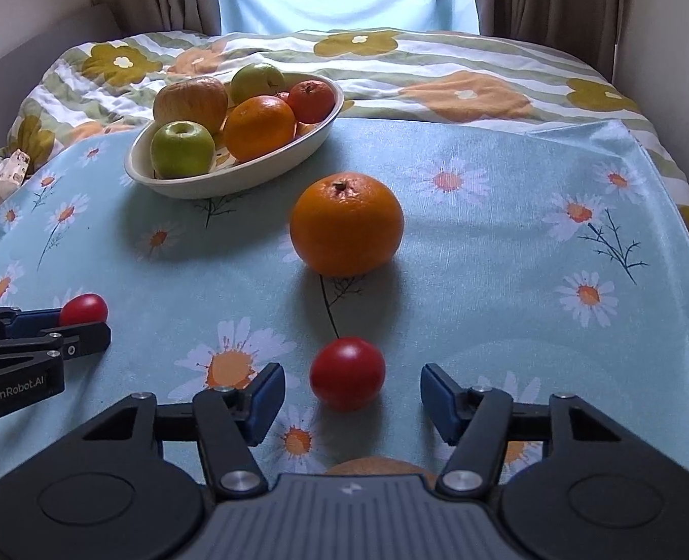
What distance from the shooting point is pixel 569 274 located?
0.199 meters

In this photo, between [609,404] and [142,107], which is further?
[142,107]

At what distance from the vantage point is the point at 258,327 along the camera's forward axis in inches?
7.95

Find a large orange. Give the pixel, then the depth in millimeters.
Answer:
(346, 231), 186 millimeters

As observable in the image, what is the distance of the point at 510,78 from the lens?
2.575 ft

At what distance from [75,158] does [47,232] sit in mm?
162

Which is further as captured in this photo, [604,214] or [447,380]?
[604,214]

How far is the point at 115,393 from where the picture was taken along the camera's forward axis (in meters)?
0.182

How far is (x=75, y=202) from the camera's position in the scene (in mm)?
323

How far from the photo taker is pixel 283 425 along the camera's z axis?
16.5 cm

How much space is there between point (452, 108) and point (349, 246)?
62.1 centimetres

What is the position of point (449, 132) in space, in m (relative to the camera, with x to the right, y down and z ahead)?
(0.092, -0.130, 0.306)

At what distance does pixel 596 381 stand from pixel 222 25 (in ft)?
6.385

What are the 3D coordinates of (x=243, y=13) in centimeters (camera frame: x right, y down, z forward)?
(-47.1, -123.5, 138.9)

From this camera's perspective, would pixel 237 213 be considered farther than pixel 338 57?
No

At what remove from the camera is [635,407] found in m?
0.142

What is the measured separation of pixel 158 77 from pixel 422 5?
3.481 ft

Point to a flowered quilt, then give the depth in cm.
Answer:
[446,76], 79.9 cm

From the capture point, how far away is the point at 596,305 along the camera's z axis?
182mm
